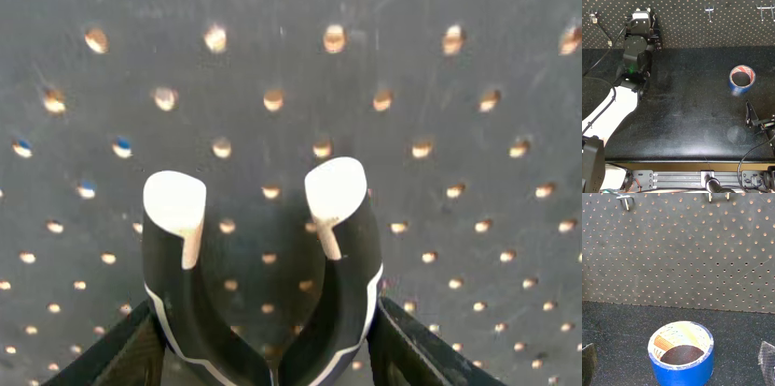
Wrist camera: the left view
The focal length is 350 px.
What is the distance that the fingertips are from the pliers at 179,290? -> 2.9cm
